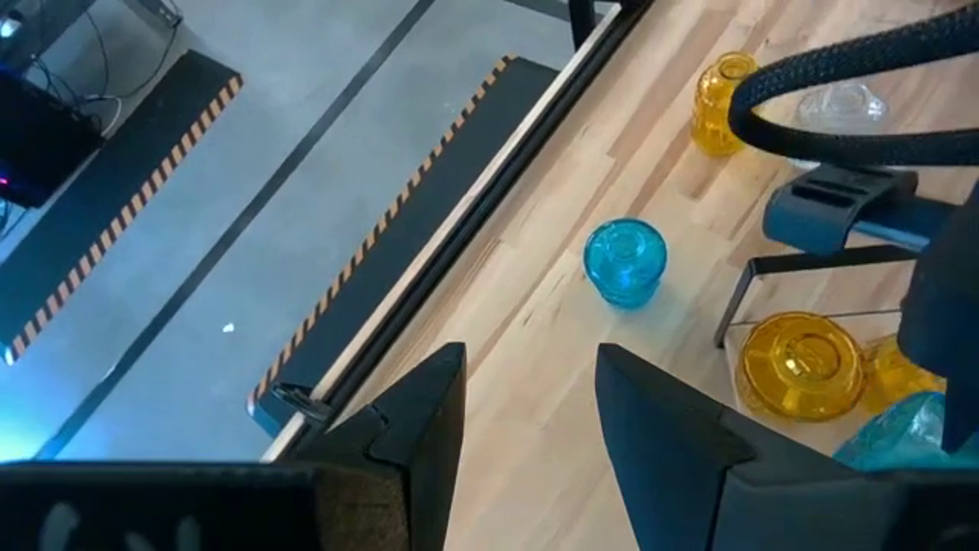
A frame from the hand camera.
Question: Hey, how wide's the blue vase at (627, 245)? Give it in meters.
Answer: 0.065 meters

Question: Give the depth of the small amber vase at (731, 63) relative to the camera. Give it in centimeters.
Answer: 44.4 centimeters

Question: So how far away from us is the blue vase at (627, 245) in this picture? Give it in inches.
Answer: 16.3 inches

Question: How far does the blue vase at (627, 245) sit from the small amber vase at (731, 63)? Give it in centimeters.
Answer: 19.8 centimeters

